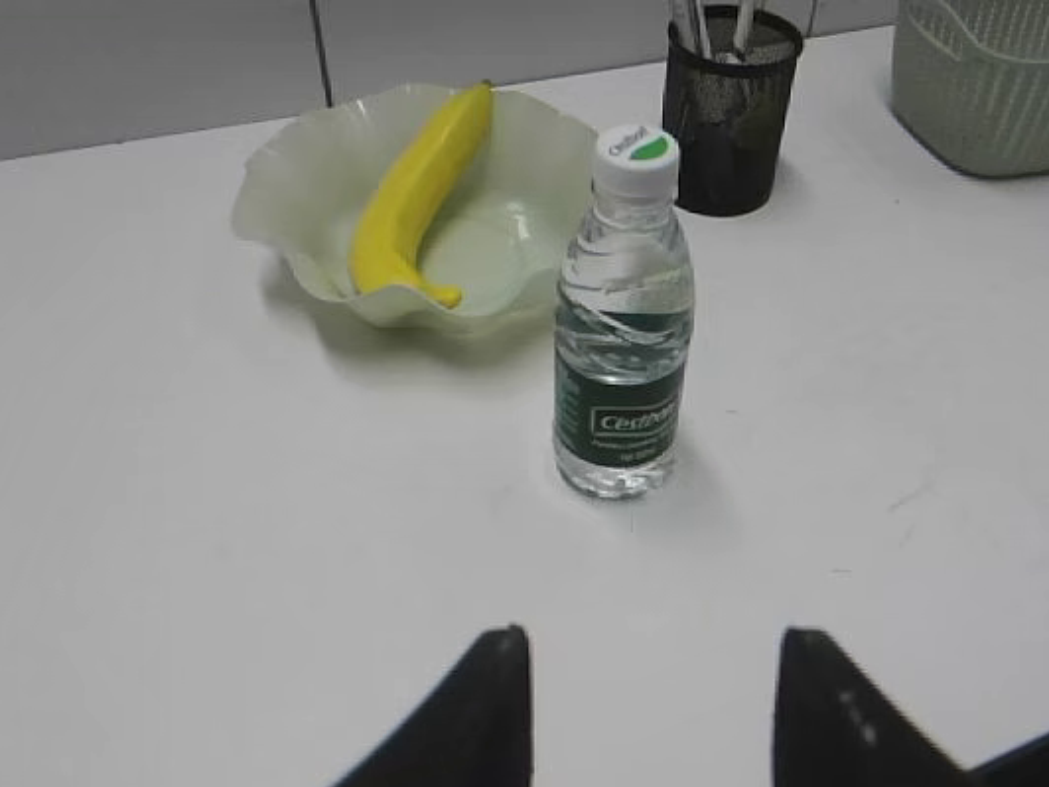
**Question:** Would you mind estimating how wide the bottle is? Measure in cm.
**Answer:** 5.5 centimeters

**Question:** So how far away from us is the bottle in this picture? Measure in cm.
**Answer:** 37.7 centimeters

